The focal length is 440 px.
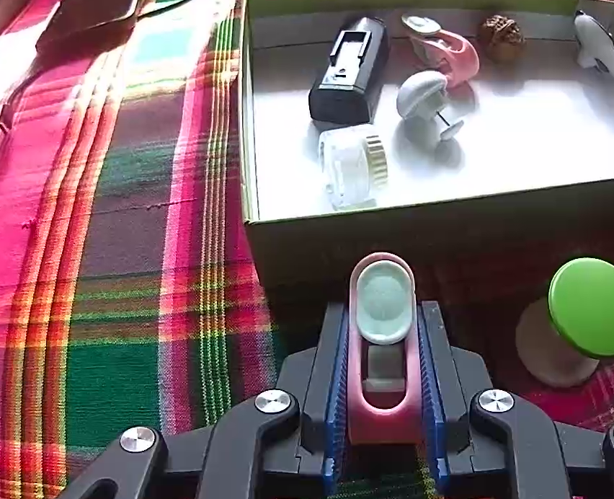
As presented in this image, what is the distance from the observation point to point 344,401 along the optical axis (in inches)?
3.68

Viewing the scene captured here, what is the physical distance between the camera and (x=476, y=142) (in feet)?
0.600

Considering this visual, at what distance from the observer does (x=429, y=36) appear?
20.0cm

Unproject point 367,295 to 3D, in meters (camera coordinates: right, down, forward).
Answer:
(0.016, 0.012, 0.114)

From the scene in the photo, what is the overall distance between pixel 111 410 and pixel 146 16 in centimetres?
25.0

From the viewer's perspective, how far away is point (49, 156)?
195 millimetres

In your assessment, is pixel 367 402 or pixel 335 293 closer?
pixel 367 402

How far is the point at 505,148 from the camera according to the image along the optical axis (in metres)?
0.181

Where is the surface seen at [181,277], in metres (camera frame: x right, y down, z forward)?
(-0.046, 0.011, 0.156)

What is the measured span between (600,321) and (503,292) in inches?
1.67

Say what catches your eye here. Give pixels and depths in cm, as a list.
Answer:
- green-rimmed box [452,218]: 13.0 cm
- grey knob [424,97]: 17.1 cm

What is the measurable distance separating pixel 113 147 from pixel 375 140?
0.417ft

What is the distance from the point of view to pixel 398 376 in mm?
101

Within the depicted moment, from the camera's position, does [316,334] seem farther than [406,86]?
No

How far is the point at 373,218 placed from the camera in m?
0.125

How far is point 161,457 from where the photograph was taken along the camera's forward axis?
0.072m

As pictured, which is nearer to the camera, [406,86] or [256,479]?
[256,479]

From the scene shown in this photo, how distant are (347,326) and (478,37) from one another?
185 millimetres
